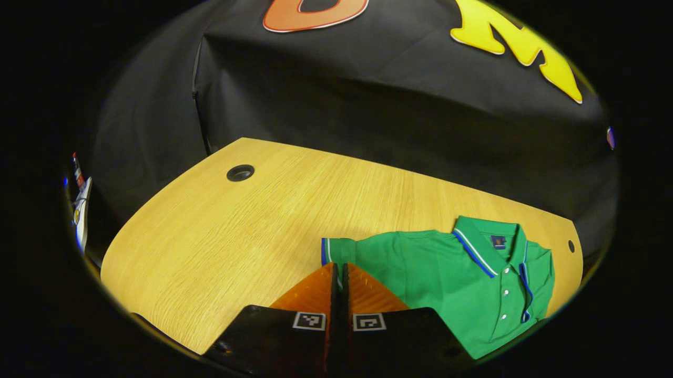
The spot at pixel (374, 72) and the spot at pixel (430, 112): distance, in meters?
A straight line from the spot at pixel (374, 72) to the spot at pixel (430, 112) would be 0.129 meters long.

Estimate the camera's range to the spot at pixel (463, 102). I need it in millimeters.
Seen from the camera, the spot at pixel (463, 102) lies at a depth of 195 millimeters.

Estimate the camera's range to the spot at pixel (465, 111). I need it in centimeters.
Looking through the camera, the spot at pixel (465, 111) is about 20.5 centimeters away.

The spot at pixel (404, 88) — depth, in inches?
Seen from the camera, the spot at pixel (404, 88) lies at a depth of 8.9 inches.

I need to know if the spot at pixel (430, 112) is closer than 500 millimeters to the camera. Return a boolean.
True

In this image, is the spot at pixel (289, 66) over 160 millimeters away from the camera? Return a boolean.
True

